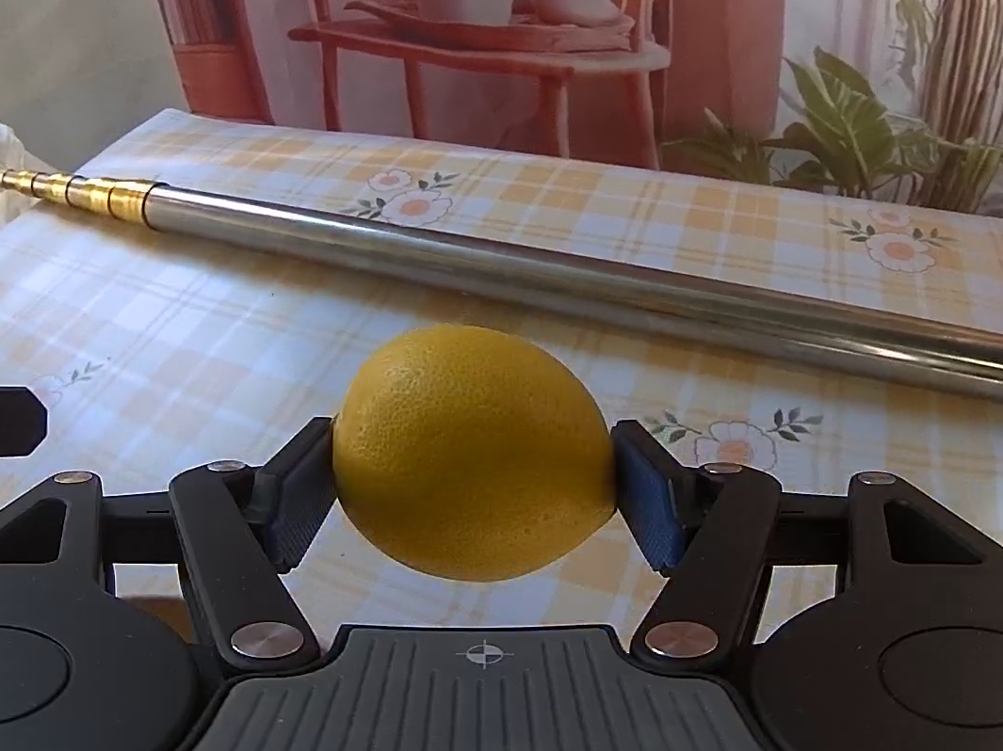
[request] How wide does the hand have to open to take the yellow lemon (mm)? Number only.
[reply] 50
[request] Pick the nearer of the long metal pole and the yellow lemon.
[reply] yellow lemon
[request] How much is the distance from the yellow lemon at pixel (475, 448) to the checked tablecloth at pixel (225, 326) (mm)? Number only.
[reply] 257
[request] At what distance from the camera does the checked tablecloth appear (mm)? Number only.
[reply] 338
